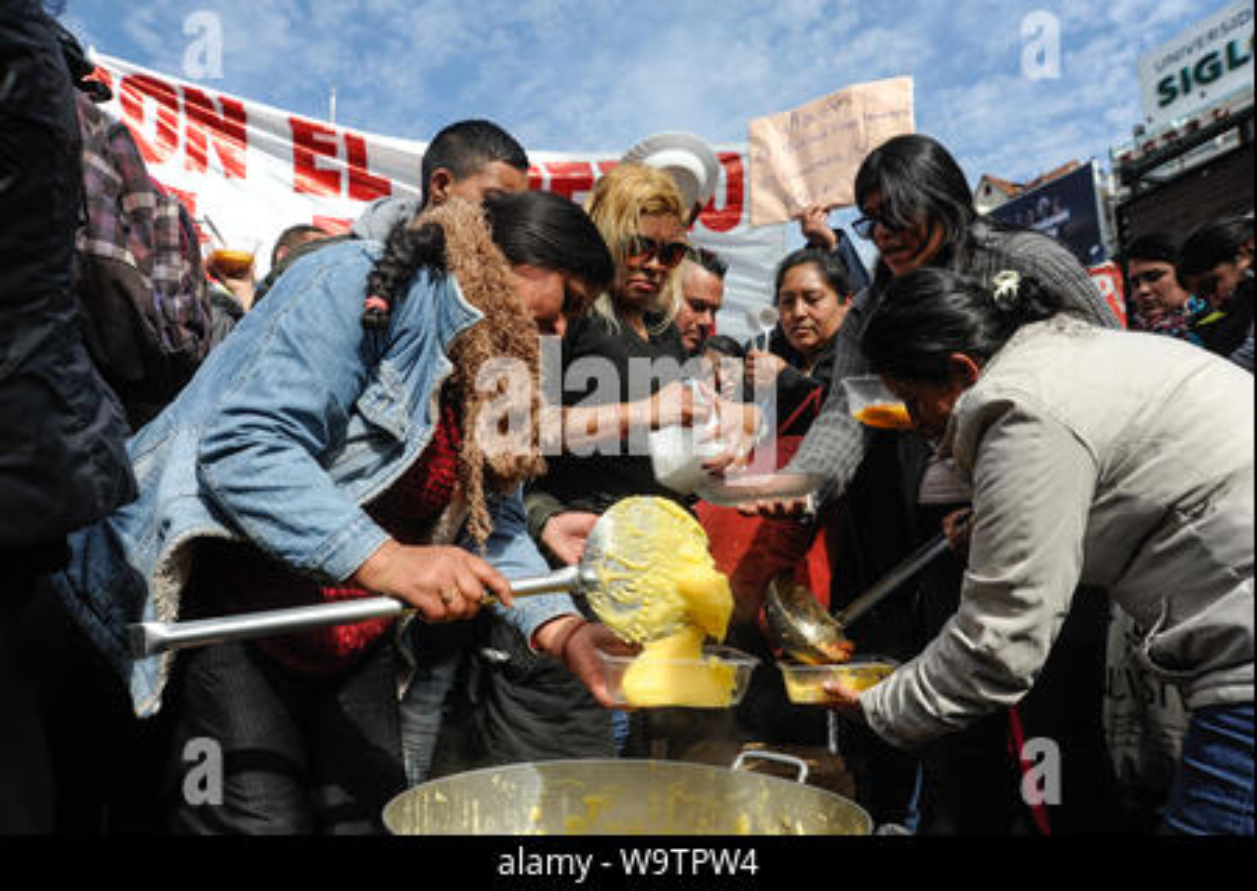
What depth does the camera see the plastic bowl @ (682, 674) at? 101.0 centimetres
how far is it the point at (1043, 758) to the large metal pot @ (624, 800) 63.6 centimetres
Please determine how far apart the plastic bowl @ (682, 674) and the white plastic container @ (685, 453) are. 52.2 centimetres
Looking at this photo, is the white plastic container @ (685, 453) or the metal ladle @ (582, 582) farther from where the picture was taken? the white plastic container
